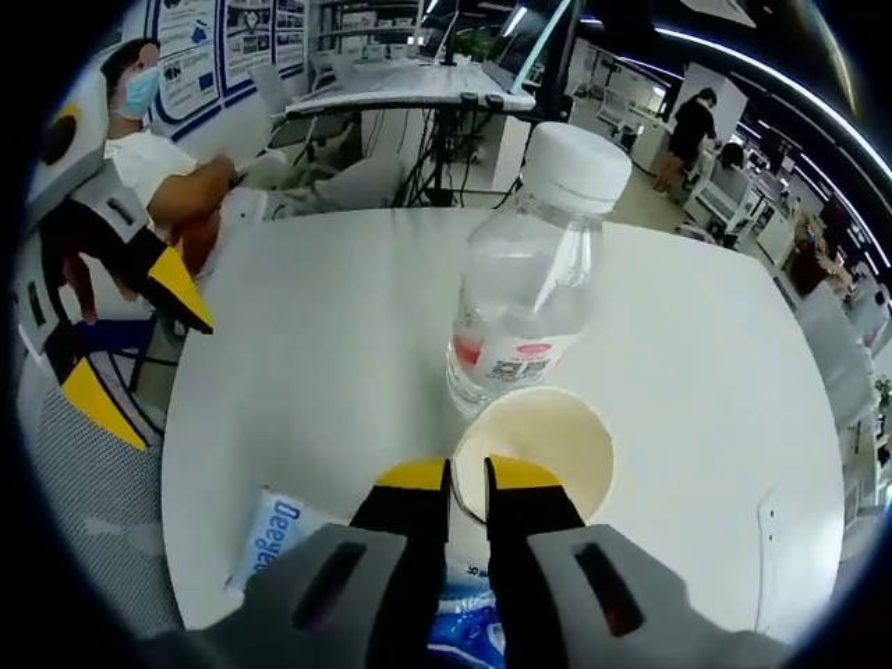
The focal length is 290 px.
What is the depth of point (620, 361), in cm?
23.9
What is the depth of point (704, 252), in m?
0.411
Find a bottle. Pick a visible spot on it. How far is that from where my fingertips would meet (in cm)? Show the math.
Where the fingertips would meet: at (484, 446), depth: about 12.8 cm
Bottle: at (531, 261), depth: about 9.0 cm
Forward = object depth - fingertip depth = 9.0 - 12.8 = -3.8 cm
Right of the fingertips: about 1.1 cm
Down from the fingertips: about -7.6 cm
Straight-line distance = sqrt(forward^2 + right^2 + down^2) = sqrt((-3.8)^2 + 1.1^2 + (-7.6)^2) = 8.6 cm
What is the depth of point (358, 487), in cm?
15.7
